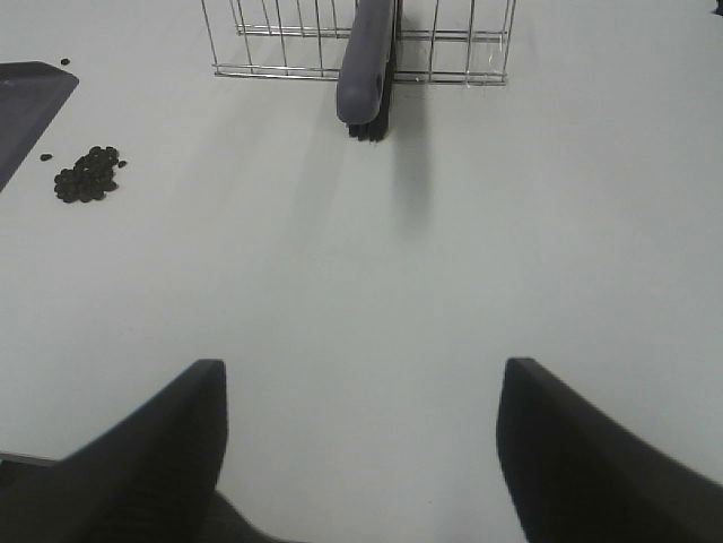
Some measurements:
quick check: pixel (x=423, y=26) or the brush located at (x=368, y=67) closer to cam? Answer in JSON. -> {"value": "brush located at (x=368, y=67)"}
How much distance separates the camera from pixel (x=362, y=119)? In centimeters, please. Round it. Answer in JSON. -> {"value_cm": 34}
What's the spatial distance between the brush located at (x=368, y=67) and pixel (x=423, y=26)? In centimeters, please. Round it. Answer in JSON. -> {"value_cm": 32}
Find the depth of pixel (x=114, y=404). In centimeters, please. Round it. Answer in JSON. -> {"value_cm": 36}
Please estimate how far pixel (x=144, y=279) lies from pixel (x=114, y=404). In centimeters, please. Round it. Answer in JSON. -> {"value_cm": 10}
What is the direct line distance between pixel (x=71, y=94) and pixel (x=362, y=119)? In centimeters, please. Round it. Answer in JSON. -> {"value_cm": 38}
